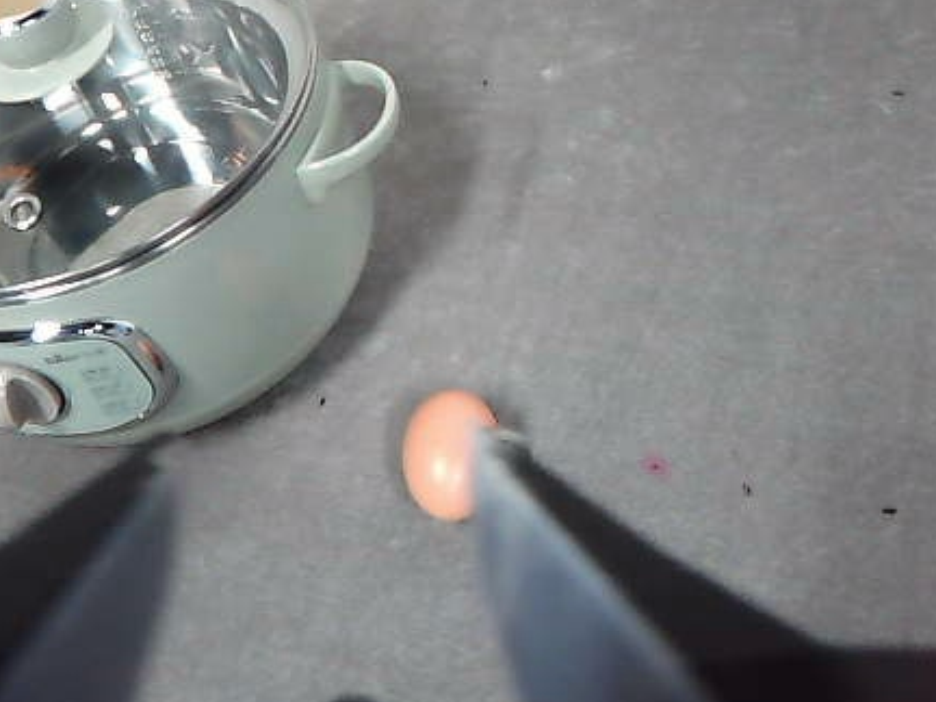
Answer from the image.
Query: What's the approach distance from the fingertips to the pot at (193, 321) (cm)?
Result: 26.0 centimetres
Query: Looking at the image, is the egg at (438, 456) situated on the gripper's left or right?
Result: Right
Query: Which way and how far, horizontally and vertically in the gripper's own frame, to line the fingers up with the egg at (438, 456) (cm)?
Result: Right by 4.1 centimetres / down by 15.1 centimetres
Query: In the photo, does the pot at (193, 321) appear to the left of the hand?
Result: Yes
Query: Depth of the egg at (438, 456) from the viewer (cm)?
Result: 40.9 centimetres
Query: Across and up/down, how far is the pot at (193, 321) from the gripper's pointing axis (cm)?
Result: Left by 6.2 centimetres / down by 9.9 centimetres
